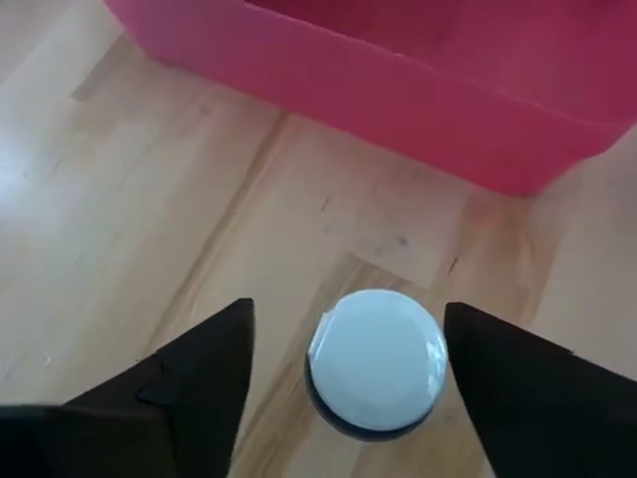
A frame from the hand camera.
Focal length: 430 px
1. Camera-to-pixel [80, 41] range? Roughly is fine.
25 centimetres
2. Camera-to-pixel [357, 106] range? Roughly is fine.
19 centimetres
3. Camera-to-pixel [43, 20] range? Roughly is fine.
26 centimetres
